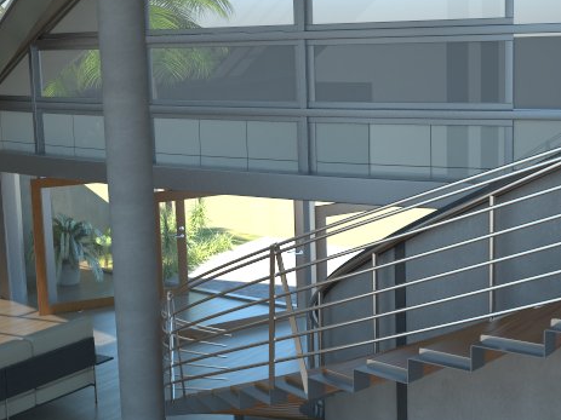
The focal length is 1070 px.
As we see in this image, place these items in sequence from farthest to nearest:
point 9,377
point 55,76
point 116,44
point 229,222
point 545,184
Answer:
point 55,76 > point 229,222 > point 9,377 > point 116,44 > point 545,184

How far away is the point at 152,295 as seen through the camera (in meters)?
9.05

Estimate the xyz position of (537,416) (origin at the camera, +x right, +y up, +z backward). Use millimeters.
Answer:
(1461, -1179, -6097)

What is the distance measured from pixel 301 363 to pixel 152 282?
3.58 m

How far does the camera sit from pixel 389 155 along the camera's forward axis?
39.2 ft

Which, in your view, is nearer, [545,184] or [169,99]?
[545,184]

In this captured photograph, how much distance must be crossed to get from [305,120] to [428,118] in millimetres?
1549

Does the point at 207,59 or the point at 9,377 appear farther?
the point at 207,59

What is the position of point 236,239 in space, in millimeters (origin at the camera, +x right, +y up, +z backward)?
(-575, -384, -14171)

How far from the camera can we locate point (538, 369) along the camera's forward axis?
6.04m

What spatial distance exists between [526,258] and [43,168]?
10379 mm

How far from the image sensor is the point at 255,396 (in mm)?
6049

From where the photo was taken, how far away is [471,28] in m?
11.2

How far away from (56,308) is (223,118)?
425 cm

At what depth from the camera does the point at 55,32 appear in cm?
1506

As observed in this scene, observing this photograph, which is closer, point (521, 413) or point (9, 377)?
point (521, 413)

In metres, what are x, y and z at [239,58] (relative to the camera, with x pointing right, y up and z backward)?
(-0.49, 1.82, -12.92)

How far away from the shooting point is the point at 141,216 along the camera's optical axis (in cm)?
890

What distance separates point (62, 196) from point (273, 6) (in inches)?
183

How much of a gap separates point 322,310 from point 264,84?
17.0 ft

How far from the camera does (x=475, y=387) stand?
6417 mm

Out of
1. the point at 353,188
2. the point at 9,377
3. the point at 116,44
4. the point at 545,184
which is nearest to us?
the point at 545,184

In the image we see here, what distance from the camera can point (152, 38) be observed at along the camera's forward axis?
1366 centimetres
